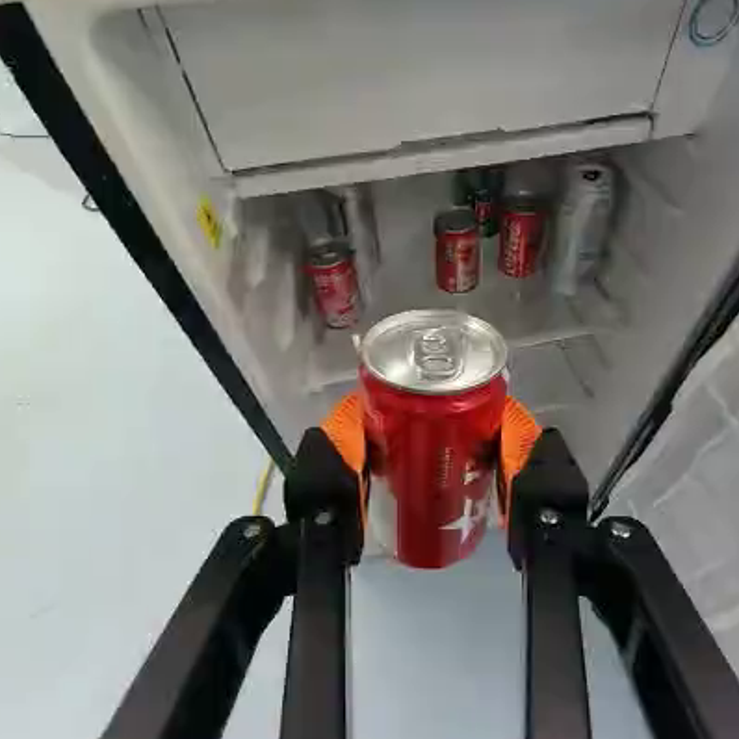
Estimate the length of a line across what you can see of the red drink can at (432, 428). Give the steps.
Real size ≈ 11.8 cm
Edges: (432, 311), (432, 567)
Size in pixels = 567 − 311 = 256 px
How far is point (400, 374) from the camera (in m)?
0.163
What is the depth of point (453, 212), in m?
0.551
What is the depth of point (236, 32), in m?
0.246
